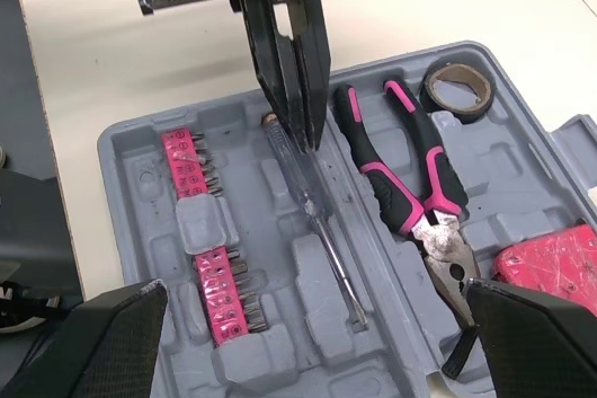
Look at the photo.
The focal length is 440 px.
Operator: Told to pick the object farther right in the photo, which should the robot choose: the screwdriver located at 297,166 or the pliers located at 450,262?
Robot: the pliers
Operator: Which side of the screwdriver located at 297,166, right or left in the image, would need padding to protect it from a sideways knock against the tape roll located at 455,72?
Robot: right
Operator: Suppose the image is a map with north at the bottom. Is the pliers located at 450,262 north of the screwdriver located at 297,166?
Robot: yes
